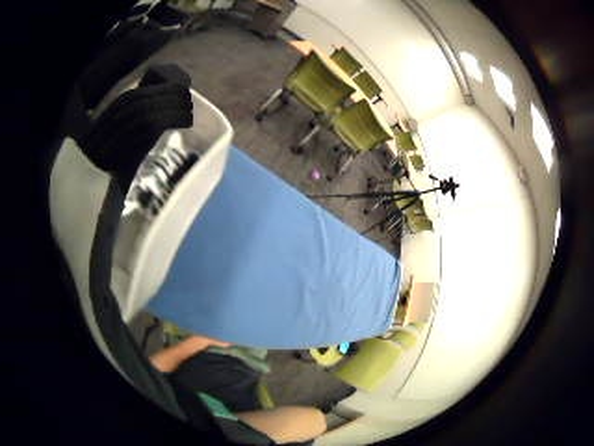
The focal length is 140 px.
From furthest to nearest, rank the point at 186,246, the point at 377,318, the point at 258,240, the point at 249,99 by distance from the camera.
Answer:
1. the point at 249,99
2. the point at 377,318
3. the point at 258,240
4. the point at 186,246

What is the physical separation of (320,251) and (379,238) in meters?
2.115

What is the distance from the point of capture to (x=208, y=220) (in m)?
0.264

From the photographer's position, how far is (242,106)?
1.115m

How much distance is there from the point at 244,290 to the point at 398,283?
845 mm

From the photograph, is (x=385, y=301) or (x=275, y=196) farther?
(x=385, y=301)

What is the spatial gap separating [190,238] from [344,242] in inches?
17.93

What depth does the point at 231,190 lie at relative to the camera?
0.302m

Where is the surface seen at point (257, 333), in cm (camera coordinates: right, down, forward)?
(-11.0, 29.4, 26.8)

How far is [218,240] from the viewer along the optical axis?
268 millimetres

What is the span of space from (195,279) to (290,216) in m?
0.275

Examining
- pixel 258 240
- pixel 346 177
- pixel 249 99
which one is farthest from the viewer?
pixel 346 177

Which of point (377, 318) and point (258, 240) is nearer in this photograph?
point (258, 240)

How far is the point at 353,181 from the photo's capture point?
74.95 inches

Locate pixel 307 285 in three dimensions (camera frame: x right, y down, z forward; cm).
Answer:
(1.6, 20.3, 37.6)

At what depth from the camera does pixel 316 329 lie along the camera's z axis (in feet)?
1.202

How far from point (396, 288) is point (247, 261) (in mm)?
842

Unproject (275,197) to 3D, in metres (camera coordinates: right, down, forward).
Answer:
(-0.069, -0.045, 0.368)

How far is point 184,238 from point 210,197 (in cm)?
10.3

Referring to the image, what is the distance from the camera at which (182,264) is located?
215mm

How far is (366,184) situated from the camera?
208.8cm

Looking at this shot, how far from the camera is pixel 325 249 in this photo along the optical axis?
432 mm

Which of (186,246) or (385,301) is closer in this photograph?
(186,246)
